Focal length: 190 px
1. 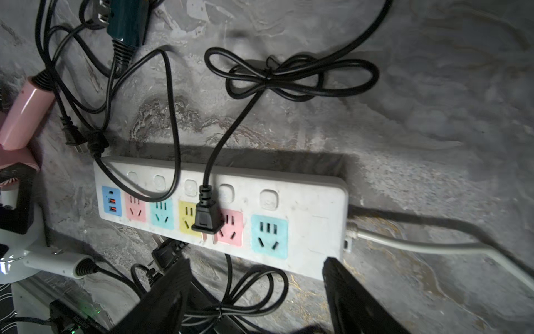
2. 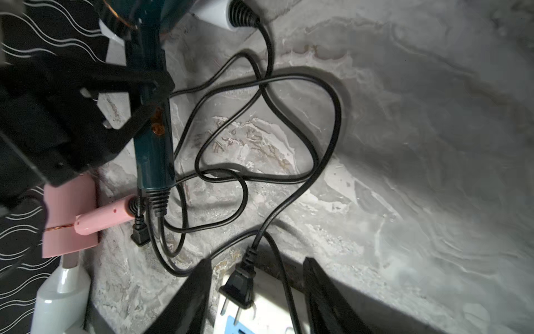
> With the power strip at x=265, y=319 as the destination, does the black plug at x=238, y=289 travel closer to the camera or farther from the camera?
farther
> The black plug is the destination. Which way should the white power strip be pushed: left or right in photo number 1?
left
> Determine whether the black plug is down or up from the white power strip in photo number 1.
up
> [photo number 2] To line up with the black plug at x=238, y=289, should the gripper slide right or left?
left
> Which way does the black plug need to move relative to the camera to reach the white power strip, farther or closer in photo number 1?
closer
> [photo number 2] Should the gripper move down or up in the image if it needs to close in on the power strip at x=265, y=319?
down
